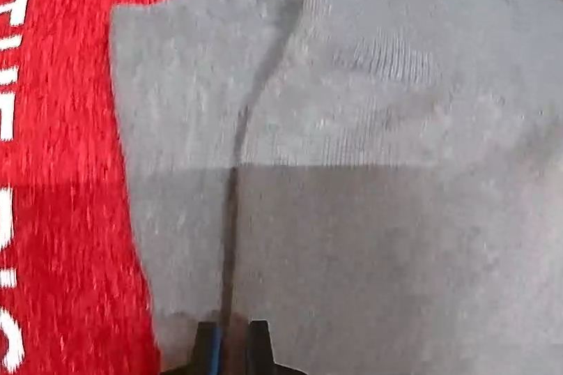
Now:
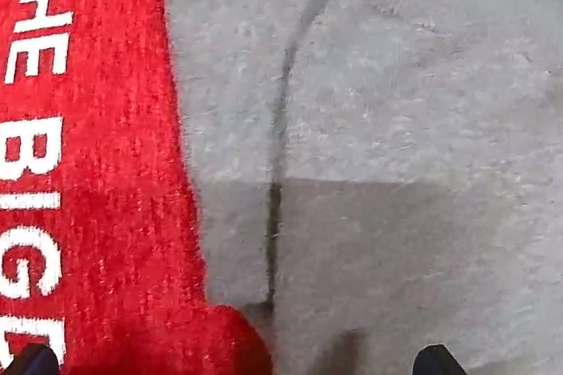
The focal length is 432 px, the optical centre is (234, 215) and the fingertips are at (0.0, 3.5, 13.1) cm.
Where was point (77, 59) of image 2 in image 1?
[24, 124]
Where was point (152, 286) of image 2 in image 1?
[112, 366]
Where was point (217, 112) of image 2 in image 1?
[167, 189]
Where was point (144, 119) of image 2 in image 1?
[94, 192]
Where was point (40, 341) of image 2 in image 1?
out of view
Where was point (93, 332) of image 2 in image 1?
out of view
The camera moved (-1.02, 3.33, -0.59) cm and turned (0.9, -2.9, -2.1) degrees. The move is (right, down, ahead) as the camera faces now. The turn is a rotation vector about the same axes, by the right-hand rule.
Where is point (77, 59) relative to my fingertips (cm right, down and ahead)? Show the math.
Same point in image 1: (24, 124)
Lens distortion: too large to triangulate
Estimated depth ≈ 19.3 cm
Right of the camera ≈ -7.7 cm
Down from the camera ≈ -7.7 cm
From the fingertips = (right, down, depth) - fingertips = (-7.7, -7.7, 19.3) - (0.0, 3.5, 13.1) = (-7.7, -11.2, 6.2) cm
Between the fingers? no
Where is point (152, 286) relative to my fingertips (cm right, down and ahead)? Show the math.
Same point in image 1: (112, 366)
Lens distortion: too large to triangulate
Estimated depth ≈ 17.2 cm
Right of the camera = (x - centre x) · depth / focal length = (152 - 234) · 17.2 / 432 = -3.3 cm
Down from the camera = (y - centre y) · depth / focal length = (286 - 215) · 17.2 / 432 = 2.8 cm
From the fingertips = (right, down, depth) - fingertips = (-3.3, 2.8, 17.2) - (0.0, 3.5, 13.1) = (-3.3, -0.7, 4.1) cm
Between the fingers? no
